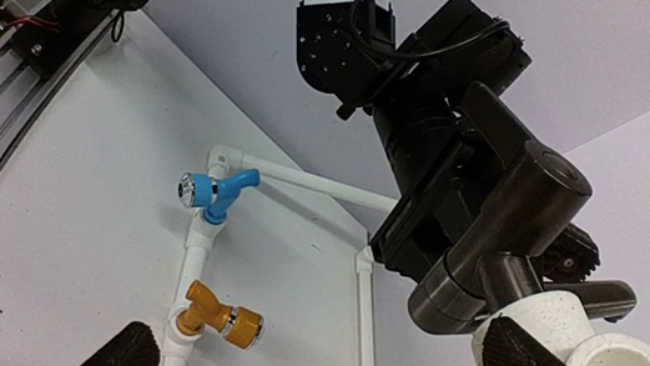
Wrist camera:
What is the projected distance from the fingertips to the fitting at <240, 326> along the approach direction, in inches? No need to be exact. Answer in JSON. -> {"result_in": 7}
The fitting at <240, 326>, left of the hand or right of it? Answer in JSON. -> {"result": "left"}
